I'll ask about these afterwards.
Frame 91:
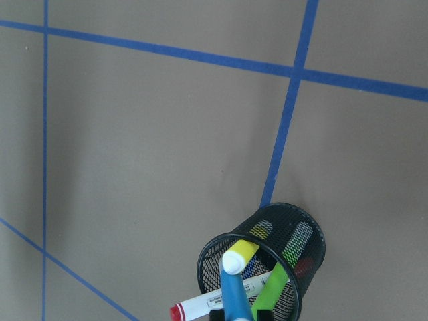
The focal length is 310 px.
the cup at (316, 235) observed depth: 29 cm
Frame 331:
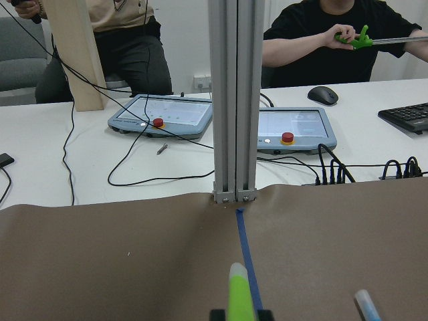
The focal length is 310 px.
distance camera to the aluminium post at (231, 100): 40 cm
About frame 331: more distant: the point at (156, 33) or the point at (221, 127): The point at (156, 33)
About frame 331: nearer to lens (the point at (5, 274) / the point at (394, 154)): The point at (5, 274)
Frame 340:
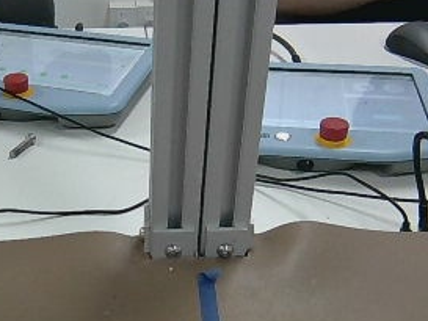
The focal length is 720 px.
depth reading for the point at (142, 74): 90 cm
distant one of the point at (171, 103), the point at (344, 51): The point at (344, 51)
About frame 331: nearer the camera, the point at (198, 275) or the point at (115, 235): The point at (198, 275)
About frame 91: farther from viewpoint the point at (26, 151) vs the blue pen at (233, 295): The point at (26, 151)
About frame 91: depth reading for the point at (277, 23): 29 cm
